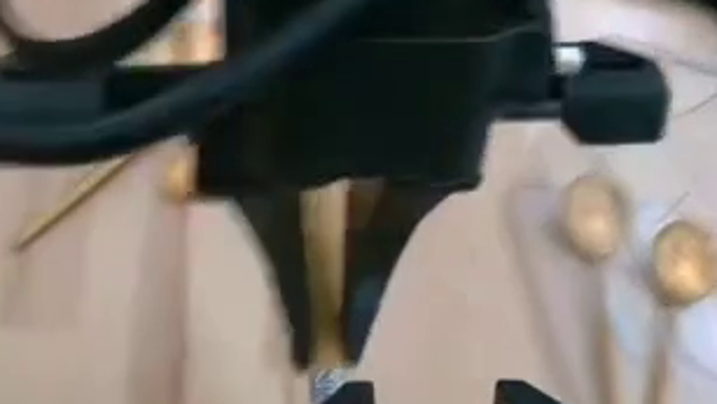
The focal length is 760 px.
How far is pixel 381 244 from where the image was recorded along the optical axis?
228 millimetres

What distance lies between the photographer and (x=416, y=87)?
0.512 ft

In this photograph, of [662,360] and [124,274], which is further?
[662,360]

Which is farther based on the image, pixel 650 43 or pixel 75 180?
pixel 650 43

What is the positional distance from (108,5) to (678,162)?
1.368 ft

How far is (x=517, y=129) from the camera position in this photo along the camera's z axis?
52.4cm

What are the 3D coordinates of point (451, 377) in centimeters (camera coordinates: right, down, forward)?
(4.6, 8.7, 36.8)

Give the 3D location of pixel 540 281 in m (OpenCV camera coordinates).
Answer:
(0.106, 0.047, 0.437)

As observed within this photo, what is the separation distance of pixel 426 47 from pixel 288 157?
0.037 metres

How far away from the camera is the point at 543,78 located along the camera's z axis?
0.658 ft

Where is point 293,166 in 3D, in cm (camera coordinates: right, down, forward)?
(-1.4, -0.7, 16.5)

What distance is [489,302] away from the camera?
0.411m

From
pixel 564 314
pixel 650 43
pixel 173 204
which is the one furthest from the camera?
pixel 650 43

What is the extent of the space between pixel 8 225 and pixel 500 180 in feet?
0.945

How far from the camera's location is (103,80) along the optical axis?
0.646 ft

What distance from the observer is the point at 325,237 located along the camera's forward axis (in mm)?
229

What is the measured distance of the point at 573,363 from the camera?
1.324 feet

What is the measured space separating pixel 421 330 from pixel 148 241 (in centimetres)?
14.2

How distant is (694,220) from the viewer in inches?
21.01

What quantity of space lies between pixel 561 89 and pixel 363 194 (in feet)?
0.204

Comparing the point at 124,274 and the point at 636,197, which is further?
the point at 636,197

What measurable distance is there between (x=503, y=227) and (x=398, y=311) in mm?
106

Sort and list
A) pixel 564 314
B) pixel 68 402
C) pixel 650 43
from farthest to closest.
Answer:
pixel 650 43, pixel 564 314, pixel 68 402
